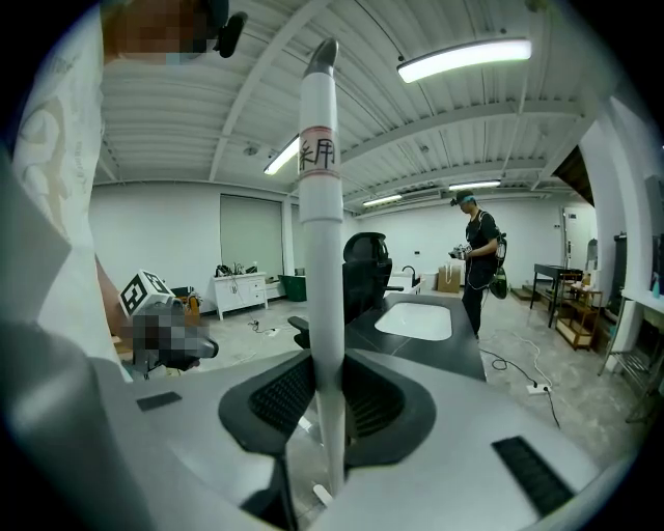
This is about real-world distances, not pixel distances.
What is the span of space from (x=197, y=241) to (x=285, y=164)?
7.160 ft

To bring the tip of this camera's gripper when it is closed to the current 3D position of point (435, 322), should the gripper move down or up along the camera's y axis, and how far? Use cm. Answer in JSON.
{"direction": "down", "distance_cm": 16.3}

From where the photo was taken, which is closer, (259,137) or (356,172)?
(259,137)

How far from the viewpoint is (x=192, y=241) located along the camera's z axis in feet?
7.527

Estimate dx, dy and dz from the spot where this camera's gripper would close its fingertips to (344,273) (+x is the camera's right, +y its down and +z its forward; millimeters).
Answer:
(67, -44, 598)

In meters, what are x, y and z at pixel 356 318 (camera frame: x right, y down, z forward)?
(0.110, 0.211, 0.675)

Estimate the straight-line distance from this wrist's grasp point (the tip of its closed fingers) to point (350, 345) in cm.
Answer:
40.5

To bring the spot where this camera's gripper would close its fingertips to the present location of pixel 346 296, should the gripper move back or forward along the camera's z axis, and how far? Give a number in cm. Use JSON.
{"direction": "forward", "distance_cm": 63.8}

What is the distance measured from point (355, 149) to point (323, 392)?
302.3cm

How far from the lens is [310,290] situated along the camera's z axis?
0.081 m

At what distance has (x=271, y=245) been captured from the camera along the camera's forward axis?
354.6 cm

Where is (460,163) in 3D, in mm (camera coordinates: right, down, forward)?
(2629, -2213, 2290)

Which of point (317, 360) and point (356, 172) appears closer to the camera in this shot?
point (317, 360)

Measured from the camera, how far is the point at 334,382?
0.289 ft

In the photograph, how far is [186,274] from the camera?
7.314ft

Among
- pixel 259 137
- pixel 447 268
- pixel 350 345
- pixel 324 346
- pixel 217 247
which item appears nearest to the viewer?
pixel 324 346

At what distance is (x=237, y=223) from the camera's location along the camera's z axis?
115.20 inches

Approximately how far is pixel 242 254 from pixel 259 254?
0.404m

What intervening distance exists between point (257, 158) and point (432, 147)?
301.7cm

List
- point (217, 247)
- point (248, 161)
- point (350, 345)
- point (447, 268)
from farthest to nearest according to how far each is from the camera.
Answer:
point (447, 268) > point (217, 247) > point (248, 161) > point (350, 345)

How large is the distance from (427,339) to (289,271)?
3722 mm

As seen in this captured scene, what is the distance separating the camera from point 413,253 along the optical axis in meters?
4.507

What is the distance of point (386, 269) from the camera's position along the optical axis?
0.936 meters

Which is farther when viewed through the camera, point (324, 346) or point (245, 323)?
point (245, 323)

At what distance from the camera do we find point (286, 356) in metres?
0.093

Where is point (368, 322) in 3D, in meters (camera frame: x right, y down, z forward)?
(0.156, 0.213, 0.632)

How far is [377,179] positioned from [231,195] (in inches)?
129.42
